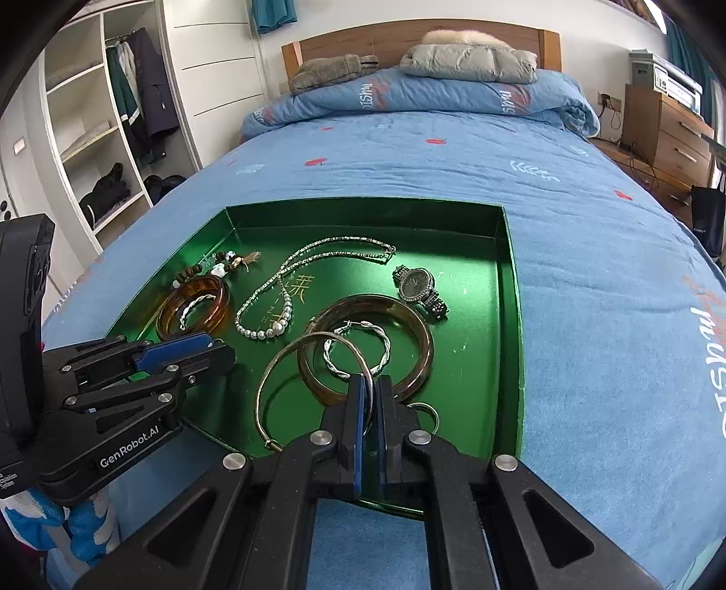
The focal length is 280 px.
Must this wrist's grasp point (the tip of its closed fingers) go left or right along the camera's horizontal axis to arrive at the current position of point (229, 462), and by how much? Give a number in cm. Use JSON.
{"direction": "left", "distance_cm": 3.9}

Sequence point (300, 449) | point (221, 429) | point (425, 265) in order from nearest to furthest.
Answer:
1. point (300, 449)
2. point (221, 429)
3. point (425, 265)

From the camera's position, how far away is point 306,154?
1.730ft

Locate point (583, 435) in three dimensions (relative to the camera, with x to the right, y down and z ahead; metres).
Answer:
(0.114, 0.067, 0.105)

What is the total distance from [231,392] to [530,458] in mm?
171

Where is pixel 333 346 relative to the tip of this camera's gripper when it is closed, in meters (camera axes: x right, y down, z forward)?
(-0.022, -0.015, 0.035)

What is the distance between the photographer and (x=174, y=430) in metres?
0.091

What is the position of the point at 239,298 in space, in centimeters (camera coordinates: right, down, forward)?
(-10.7, -0.9, 21.2)

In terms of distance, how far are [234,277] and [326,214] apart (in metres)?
0.105

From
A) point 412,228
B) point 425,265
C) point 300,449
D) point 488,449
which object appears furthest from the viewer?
point 412,228

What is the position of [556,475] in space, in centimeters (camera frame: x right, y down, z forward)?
(9.1, 8.1, 9.5)

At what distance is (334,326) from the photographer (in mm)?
171

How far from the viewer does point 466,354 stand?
0.152 meters

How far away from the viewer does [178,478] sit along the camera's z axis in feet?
0.374

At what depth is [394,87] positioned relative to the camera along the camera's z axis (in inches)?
32.43

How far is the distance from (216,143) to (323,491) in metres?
1.664

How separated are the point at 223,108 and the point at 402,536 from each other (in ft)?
5.893

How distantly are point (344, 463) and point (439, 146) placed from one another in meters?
0.550

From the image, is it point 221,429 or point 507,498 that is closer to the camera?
point 507,498

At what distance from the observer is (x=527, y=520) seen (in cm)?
4.1

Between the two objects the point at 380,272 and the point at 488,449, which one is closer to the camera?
the point at 488,449

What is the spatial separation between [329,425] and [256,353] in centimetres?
10.6

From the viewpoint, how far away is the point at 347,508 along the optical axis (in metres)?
0.103

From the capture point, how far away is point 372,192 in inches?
12.89

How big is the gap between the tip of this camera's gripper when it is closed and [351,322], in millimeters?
53

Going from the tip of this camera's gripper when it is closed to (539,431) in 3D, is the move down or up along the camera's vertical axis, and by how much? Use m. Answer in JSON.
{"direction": "down", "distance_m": 0.026}

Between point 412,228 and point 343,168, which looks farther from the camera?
point 343,168
